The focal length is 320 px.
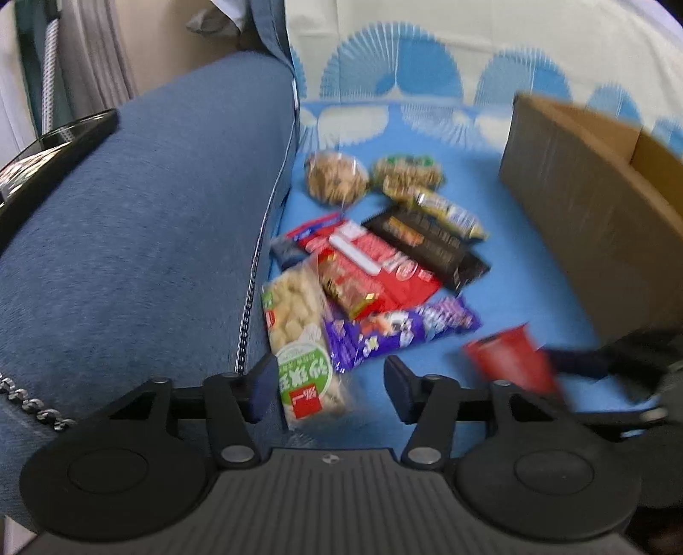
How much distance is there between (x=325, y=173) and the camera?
1.120 feet

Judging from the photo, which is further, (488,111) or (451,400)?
(488,111)

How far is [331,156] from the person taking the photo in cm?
34.5

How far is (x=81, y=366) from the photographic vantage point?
2.97 inches

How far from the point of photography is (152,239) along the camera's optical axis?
12.2cm

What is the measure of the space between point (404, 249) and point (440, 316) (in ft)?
0.288

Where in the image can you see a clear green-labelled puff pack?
[299, 337]

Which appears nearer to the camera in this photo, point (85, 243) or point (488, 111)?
point (85, 243)

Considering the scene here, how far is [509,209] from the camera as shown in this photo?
1.088 feet

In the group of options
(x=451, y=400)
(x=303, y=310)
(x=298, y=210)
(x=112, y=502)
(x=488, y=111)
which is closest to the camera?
(x=112, y=502)

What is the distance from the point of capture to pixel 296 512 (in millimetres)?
44

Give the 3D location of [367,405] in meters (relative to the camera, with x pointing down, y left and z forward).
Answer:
(0.075, -0.021, 0.188)

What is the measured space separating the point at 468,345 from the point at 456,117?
1.716ft

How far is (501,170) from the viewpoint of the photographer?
1.239 feet

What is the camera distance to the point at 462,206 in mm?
337

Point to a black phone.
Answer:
(47, 150)

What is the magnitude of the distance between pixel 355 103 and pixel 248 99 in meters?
0.335

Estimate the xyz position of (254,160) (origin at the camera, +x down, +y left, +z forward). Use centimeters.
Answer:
(-11.0, 6.9, 25.7)

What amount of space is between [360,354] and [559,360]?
12.7 cm
